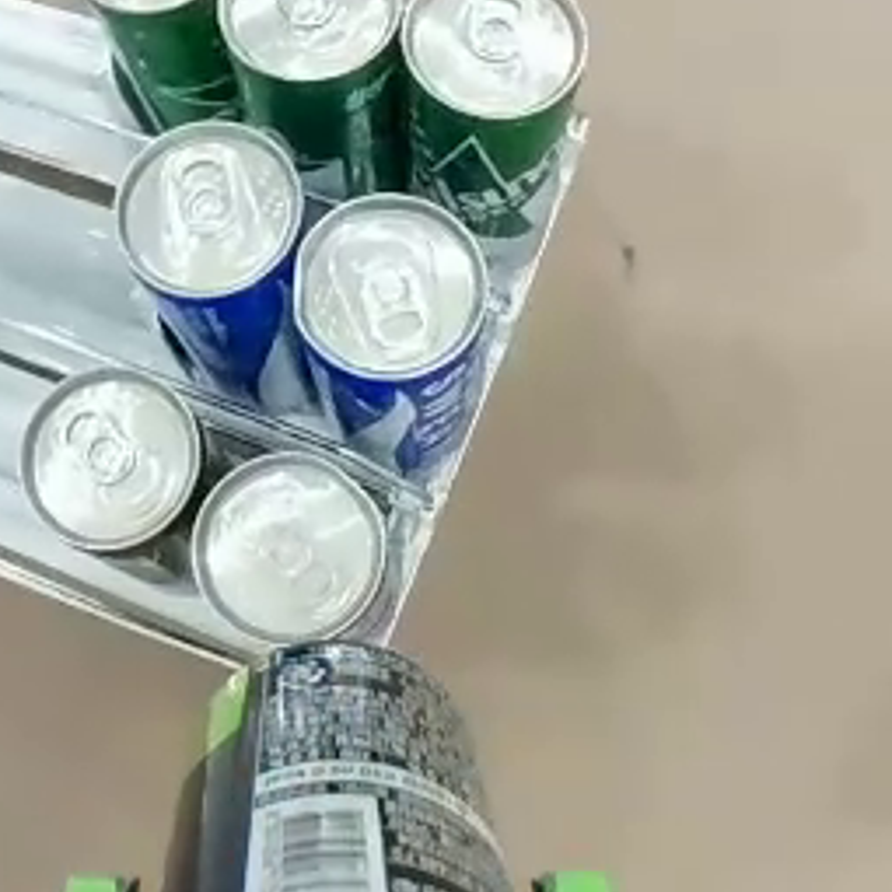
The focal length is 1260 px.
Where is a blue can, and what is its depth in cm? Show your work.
Position in the image: (390, 292)
Endpoints: (299, 326), (480, 344)
Size in the image = √((480 − 299)² + (344 − 326)²) = 182 px
Actual size ≈ 4.7 cm
Depth = focal length × actual size ÷ size in the image = 1260 × 4.7 ÷ 182 = 32.5 cm
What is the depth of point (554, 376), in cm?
46.4
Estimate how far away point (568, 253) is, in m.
0.470
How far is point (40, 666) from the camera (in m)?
0.461
